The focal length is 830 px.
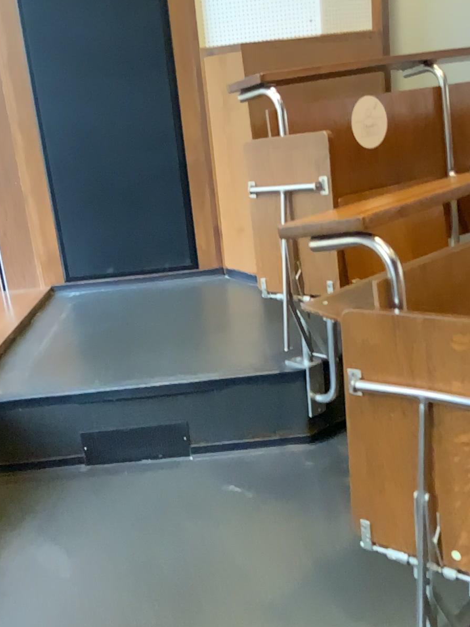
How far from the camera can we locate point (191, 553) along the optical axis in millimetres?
1838

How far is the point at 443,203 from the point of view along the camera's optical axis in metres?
2.17

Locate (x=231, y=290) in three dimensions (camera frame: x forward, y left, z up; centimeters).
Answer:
(321, 2, 9)

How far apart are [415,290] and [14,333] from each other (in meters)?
1.85

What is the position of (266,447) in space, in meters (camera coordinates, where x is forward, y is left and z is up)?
(2.33, -0.09, -0.38)

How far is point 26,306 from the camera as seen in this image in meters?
3.34

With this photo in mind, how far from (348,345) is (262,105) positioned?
1.10 m

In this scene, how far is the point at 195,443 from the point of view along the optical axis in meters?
2.35

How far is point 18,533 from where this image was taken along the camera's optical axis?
6.57ft

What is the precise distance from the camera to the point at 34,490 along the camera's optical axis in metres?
2.22

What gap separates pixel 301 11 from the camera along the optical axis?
130 inches

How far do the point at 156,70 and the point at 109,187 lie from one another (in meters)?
0.50

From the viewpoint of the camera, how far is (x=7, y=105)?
11.0 feet

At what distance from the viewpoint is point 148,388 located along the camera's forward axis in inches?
91.7

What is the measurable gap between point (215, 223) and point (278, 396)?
4.14 feet

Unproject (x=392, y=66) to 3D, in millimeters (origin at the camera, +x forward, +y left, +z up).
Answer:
(3472, -638, 1001)
